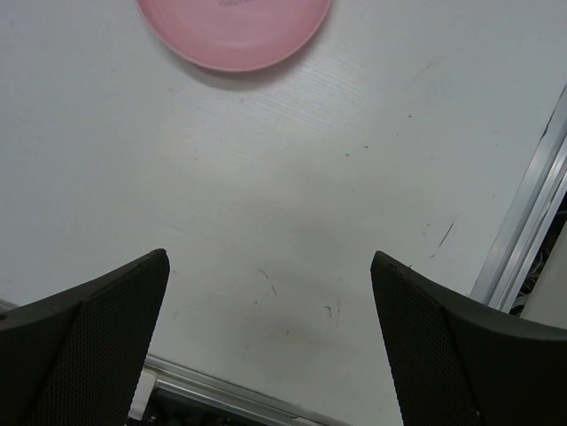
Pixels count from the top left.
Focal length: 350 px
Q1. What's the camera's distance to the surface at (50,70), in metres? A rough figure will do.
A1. Its depth is about 0.37 m.

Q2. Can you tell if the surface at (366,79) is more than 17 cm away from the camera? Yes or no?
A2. Yes.

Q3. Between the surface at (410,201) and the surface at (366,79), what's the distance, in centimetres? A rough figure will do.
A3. Roughly 14 cm.

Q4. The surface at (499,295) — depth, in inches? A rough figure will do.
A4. Close to 16 in.

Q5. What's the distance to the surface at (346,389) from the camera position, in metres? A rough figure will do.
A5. Roughly 0.42 m.

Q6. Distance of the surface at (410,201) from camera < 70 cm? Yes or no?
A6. Yes.

